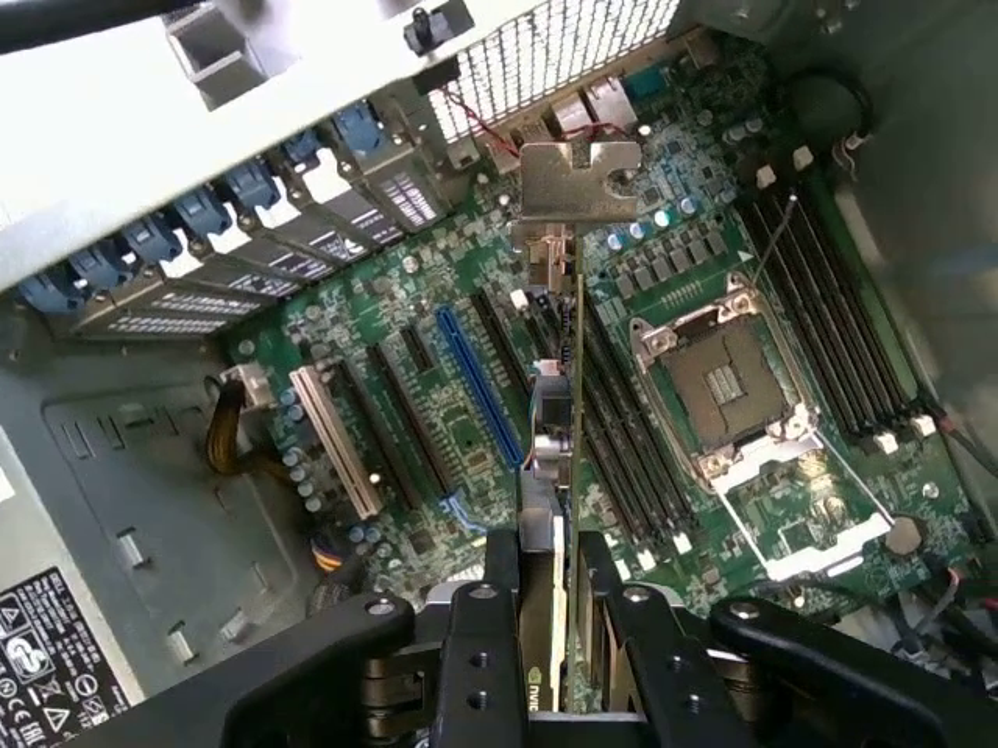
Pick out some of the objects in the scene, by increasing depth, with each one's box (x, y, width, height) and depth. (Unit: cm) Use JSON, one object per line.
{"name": "blue plastic clip", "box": [332, 101, 52, 53], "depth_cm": 20.0}
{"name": "blue plastic clip", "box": [221, 159, 60, 50], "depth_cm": 20.4}
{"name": "blue plastic clip", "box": [173, 187, 59, 51], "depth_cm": 20.5}
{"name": "blue plastic clip", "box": [122, 213, 60, 52], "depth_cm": 20.5}
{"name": "blue plastic clip", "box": [69, 238, 65, 53], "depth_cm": 20.6}
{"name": "blue plastic clip", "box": [281, 129, 40, 38], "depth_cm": 20.6}
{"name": "blue plastic clip", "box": [19, 266, 65, 49], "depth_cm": 20.8}
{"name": "CPU socket", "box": [630, 273, 189, 213], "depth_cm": 32.0}
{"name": "green motherboard", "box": [228, 41, 742, 571], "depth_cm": 33.0}

